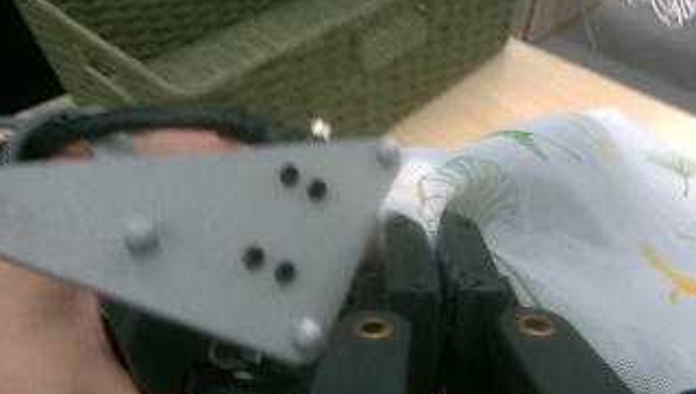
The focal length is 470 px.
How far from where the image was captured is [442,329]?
0.081 m

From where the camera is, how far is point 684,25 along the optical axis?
1943 millimetres

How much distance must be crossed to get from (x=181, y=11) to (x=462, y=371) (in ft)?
1.698

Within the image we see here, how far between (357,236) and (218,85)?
0.625 ft

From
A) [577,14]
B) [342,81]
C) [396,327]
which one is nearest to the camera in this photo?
[396,327]

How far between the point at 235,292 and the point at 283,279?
0.011 meters

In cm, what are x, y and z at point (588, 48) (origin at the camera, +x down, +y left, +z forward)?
(-58.9, -95.8, 183.2)

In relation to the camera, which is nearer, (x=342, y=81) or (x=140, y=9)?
(x=342, y=81)

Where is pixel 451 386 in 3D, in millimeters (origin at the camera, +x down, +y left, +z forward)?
(33, -18, 79)

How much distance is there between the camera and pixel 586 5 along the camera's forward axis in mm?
1937

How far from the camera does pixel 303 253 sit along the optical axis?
11.6cm

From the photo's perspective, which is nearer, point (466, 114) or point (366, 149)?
point (366, 149)

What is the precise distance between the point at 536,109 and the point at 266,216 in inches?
15.74

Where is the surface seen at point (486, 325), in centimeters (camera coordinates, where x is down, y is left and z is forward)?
(2.1, -2.3, 7.6)

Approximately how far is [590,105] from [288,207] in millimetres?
427

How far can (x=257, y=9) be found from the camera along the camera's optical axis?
0.571 m

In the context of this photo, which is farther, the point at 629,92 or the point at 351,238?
the point at 629,92

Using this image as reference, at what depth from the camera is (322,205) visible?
12.1cm

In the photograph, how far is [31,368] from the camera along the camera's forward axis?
14.0 centimetres

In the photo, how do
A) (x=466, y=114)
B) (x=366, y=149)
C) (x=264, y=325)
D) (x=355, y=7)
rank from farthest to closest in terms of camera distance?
(x=355, y=7), (x=466, y=114), (x=366, y=149), (x=264, y=325)

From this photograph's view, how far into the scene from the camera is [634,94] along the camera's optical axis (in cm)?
45.9

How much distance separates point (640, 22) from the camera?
196.2cm

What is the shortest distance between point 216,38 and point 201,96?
0.295m
